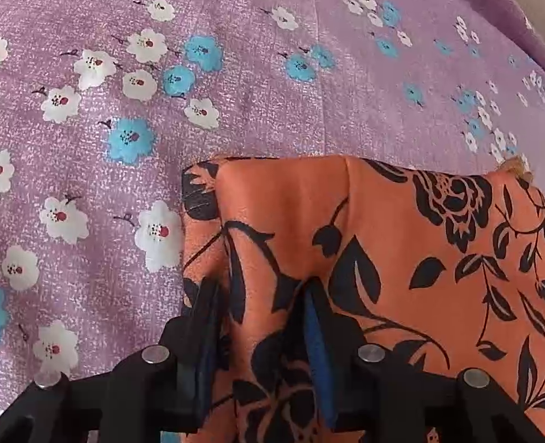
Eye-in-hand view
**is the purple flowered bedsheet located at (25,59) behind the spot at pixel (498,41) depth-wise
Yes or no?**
No.

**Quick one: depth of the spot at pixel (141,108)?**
15cm.

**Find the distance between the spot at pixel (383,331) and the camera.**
12cm.

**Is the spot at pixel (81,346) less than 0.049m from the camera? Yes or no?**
No.

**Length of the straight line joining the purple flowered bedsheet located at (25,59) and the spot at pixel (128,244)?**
11cm.

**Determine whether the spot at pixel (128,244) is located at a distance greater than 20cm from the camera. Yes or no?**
No.

